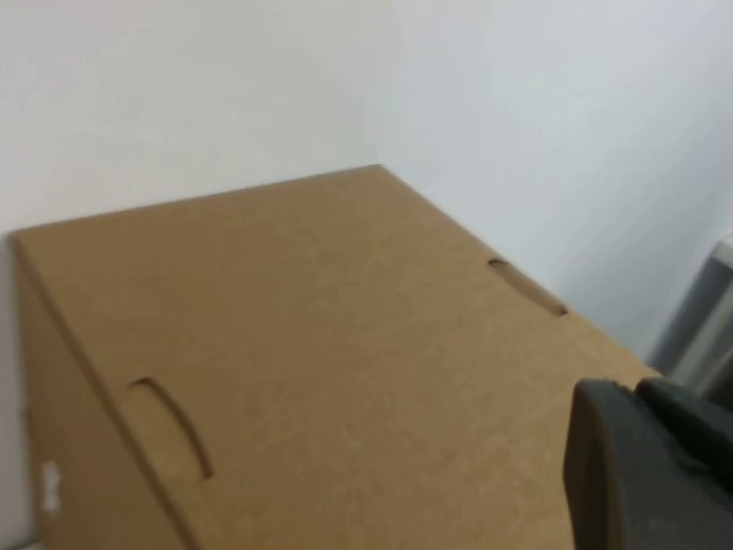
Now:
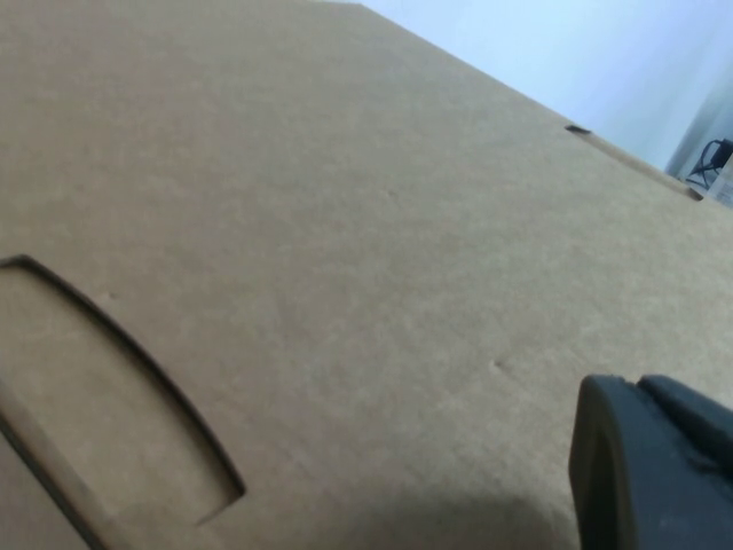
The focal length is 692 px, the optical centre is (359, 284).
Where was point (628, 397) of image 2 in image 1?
on the gripper
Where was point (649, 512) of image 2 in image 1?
on the gripper
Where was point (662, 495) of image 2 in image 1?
on the gripper
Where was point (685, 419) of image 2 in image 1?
on the gripper
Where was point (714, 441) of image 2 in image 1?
on the gripper
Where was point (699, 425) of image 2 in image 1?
on the gripper
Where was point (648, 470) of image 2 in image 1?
on the gripper
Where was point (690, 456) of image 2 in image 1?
on the gripper
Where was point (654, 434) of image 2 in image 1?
on the gripper
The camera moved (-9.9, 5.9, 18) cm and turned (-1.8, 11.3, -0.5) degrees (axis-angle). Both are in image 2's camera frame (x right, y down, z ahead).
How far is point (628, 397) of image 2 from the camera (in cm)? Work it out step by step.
Match in image 1: it moves with the camera, so can't triangulate
Estimated depth ≈ 10.3 cm
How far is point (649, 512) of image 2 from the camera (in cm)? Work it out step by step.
Match in image 1: it moves with the camera, so can't triangulate
Estimated depth ≈ 7.1 cm
